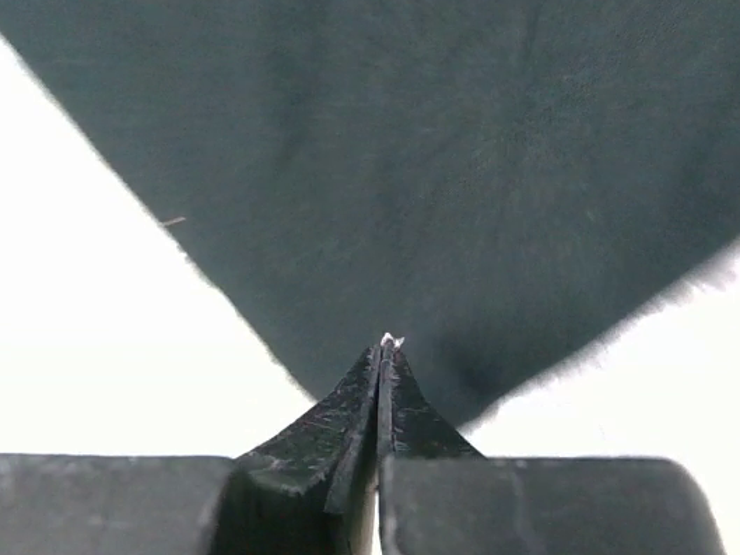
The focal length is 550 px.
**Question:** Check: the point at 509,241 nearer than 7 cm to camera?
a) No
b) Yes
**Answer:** a

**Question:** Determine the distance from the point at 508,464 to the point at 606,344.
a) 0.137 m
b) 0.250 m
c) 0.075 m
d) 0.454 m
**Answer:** a

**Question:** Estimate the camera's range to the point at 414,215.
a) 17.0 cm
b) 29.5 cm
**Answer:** a

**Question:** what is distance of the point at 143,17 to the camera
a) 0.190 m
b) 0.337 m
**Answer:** a

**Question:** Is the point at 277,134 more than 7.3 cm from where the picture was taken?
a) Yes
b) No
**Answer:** a

